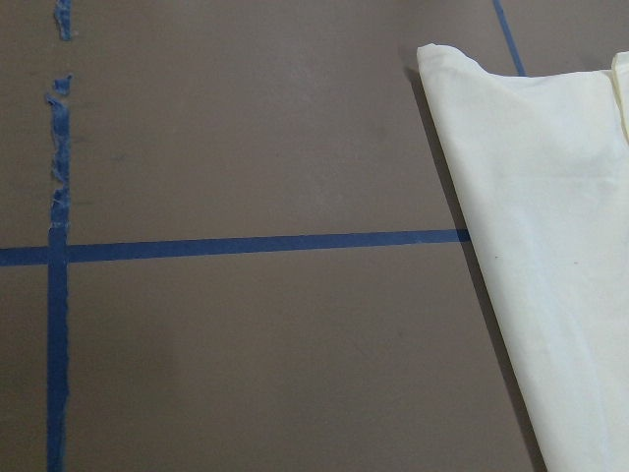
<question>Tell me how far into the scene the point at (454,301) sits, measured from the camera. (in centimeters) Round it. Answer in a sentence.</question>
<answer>The camera is separated from the point at (454,301) by 33 cm.</answer>
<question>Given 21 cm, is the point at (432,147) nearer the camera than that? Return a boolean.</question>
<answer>false</answer>
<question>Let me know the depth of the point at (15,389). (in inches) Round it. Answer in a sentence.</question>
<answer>The point at (15,389) appears at a camera distance of 9 in.</answer>
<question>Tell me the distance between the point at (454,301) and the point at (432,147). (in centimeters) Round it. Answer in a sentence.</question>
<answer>Taking depth into account, the point at (454,301) and the point at (432,147) are 13 cm apart.</answer>
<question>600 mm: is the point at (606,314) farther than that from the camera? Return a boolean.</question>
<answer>false</answer>
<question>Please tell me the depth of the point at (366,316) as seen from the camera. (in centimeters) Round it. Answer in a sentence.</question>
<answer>Seen from the camera, the point at (366,316) lies at a depth of 30 cm.</answer>
